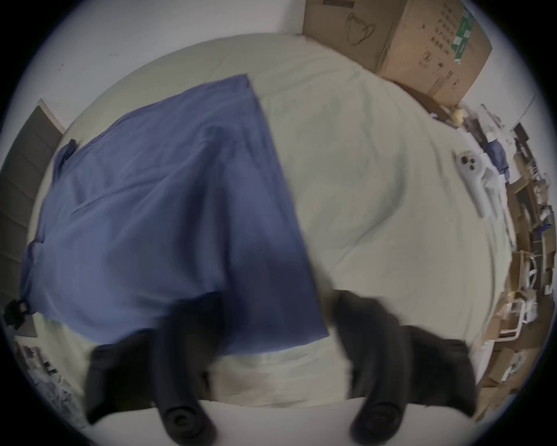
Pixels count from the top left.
At what distance from the camera does pixel (244, 147) appear? Give it in centimeters.
=> 12.8
Work out how far pixel (197, 99) is from the camera's viewpoint. Give it in centimeters.
=> 15.0
Identify whichever of pixel (337, 116) and pixel (215, 189) lies farther from the camera.
=> pixel (337, 116)
What's the depth to pixel (219, 92)? Give it in centimeters.
=> 15.4
depth of pixel (318, 97)
Give it in centimeters.
=> 15.8
Say the depth of pixel (137, 208). Give it in centimeters.
=> 11.7
